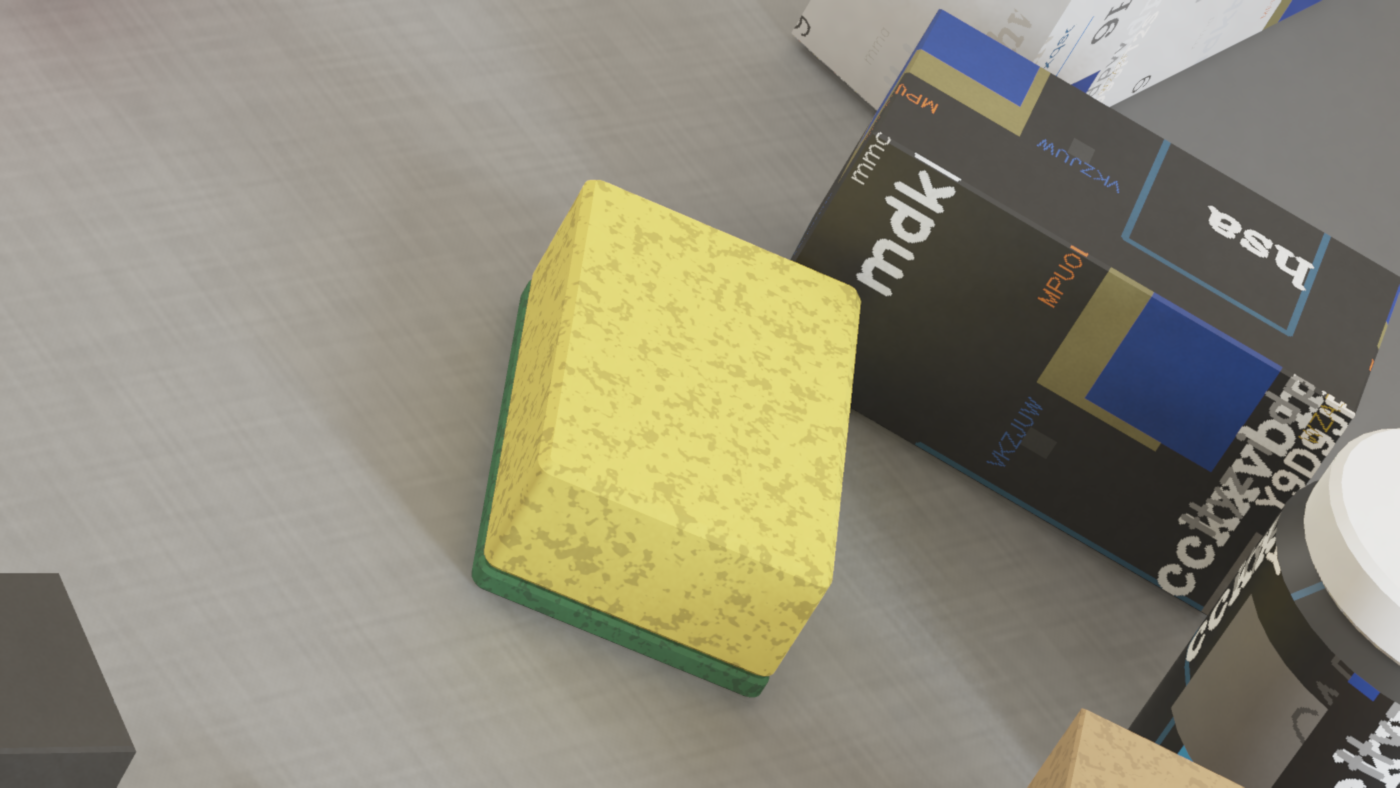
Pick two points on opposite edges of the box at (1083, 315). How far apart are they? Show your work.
True size ≈ 9.1 cm
Opposite edges: (984, 485), (1181, 149)
Apparent size = √((1181 − 984)² + (485 − 149)²) = 389 px
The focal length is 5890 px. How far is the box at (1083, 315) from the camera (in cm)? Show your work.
Distance from the camera = focal length × true size ÷ apparent size = 5890 × 9.1 ÷ 389 = 137.8 cm
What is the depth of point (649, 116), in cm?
142.4
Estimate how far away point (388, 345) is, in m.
1.32
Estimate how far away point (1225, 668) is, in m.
1.27
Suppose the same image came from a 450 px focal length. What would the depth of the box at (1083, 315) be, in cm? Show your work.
Distance from the camera = focal length × true size ÷ apparent size = 450 × 9.1 ÷ 389 = 10.5 cm
